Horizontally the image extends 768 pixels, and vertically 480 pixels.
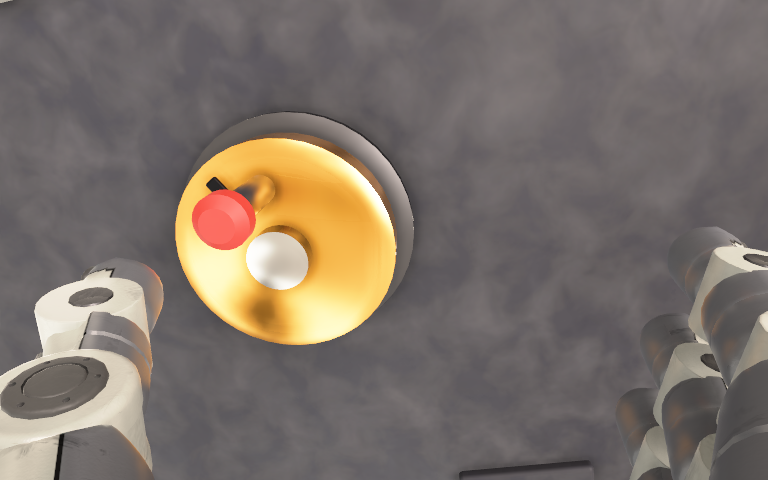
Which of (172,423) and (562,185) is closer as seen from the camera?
(562,185)

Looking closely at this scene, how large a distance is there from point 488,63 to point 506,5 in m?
0.04

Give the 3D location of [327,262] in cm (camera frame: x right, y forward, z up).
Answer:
(-4.1, 33.8, -1.6)

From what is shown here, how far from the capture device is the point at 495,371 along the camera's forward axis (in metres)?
0.42

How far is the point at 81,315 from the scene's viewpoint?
0.12m

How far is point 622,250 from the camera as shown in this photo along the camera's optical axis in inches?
14.77

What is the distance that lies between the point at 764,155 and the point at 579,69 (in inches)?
6.03

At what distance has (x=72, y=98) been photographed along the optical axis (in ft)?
1.18

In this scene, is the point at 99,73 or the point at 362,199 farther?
the point at 99,73

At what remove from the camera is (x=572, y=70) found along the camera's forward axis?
32.9 centimetres

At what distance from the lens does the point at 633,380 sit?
0.42 meters

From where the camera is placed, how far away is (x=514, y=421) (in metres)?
0.44

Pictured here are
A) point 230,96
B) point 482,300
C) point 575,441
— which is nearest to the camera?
point 230,96

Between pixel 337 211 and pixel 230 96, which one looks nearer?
pixel 337 211

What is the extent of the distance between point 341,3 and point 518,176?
17.9 cm

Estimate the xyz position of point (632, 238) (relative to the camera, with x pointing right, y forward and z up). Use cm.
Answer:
(19.8, 37.1, 0.1)

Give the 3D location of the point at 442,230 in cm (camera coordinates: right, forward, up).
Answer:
(4.8, 37.9, 0.8)

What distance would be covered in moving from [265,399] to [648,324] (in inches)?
15.09

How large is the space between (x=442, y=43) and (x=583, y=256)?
0.659 feet

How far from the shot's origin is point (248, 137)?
1.140ft

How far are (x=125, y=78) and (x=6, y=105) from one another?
103 mm

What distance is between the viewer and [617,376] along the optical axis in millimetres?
419

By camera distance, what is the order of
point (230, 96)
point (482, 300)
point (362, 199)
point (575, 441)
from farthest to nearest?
point (575, 441) > point (482, 300) > point (230, 96) > point (362, 199)
